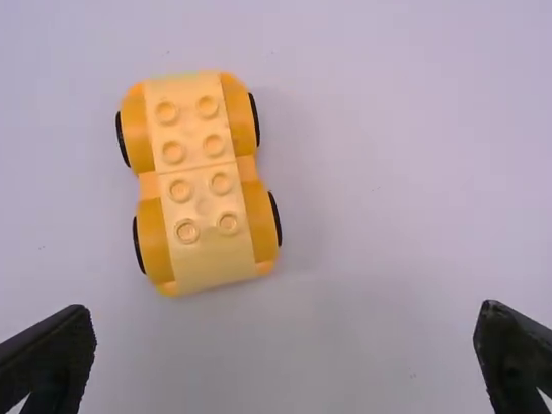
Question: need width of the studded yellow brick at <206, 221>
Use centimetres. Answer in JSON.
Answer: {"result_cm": 5.0}

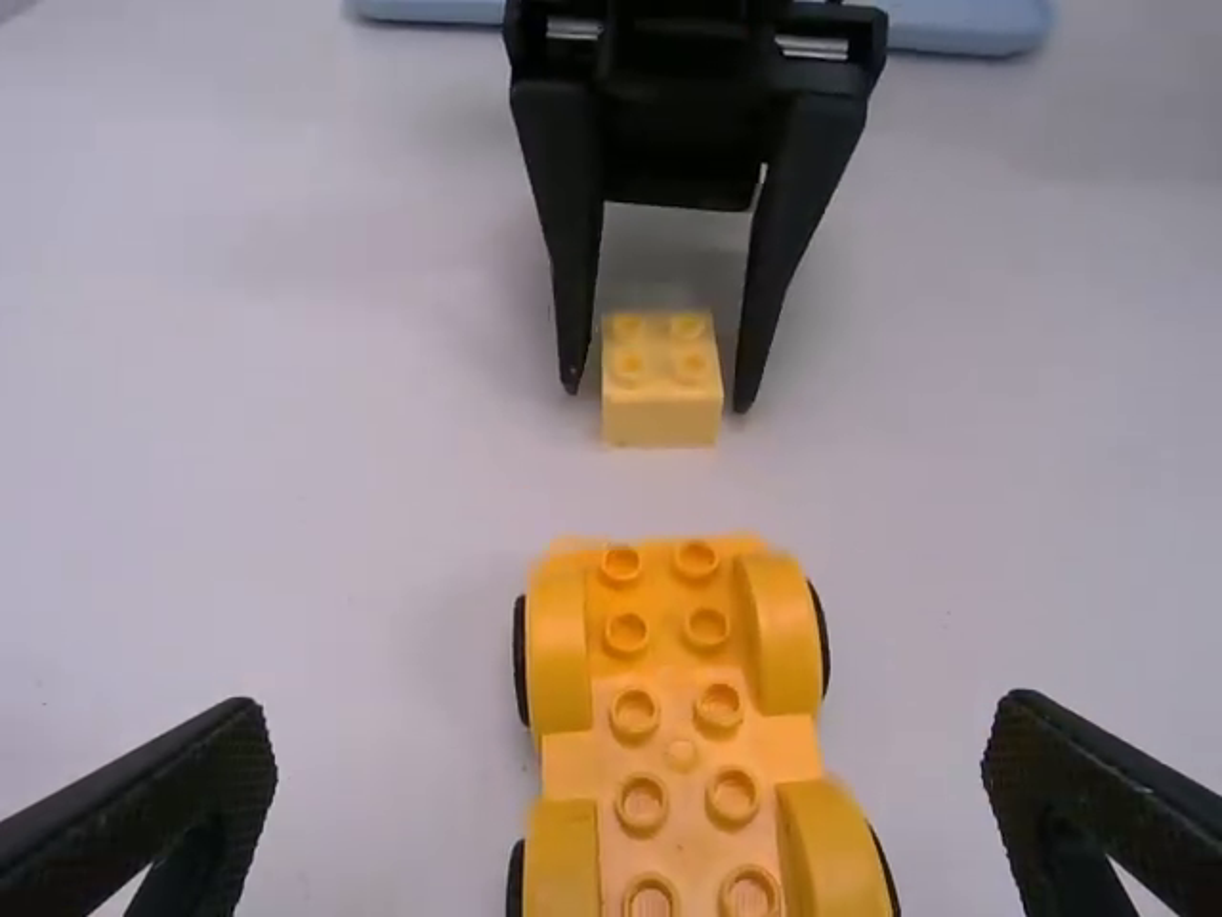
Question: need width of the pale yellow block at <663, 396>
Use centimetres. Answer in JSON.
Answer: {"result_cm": 3.2}

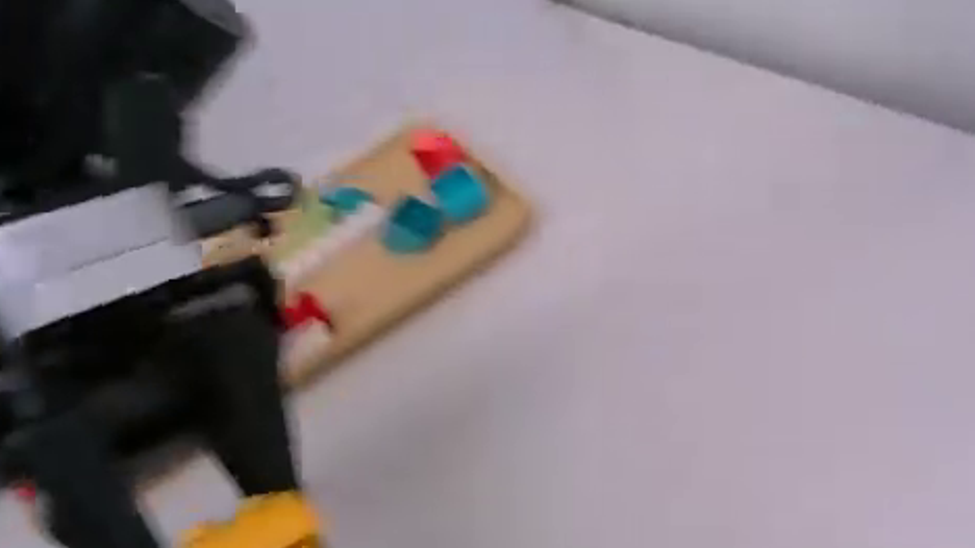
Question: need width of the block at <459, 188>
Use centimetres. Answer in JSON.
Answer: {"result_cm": 3.7}

